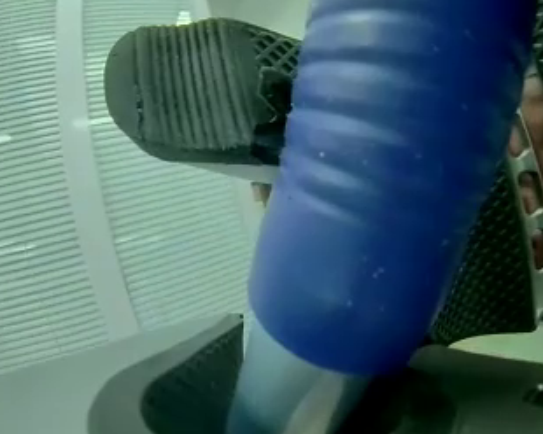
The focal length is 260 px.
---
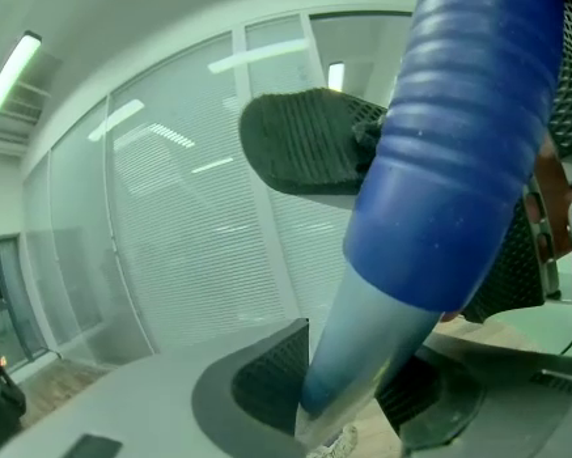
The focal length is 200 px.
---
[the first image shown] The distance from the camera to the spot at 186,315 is 77 centimetres.
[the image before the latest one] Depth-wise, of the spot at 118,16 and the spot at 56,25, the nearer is the spot at 56,25.
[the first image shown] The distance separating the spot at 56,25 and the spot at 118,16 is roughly 21 centimetres.
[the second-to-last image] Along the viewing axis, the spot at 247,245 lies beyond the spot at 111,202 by 21 centimetres.
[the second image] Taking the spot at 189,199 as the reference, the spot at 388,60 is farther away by 88 centimetres.
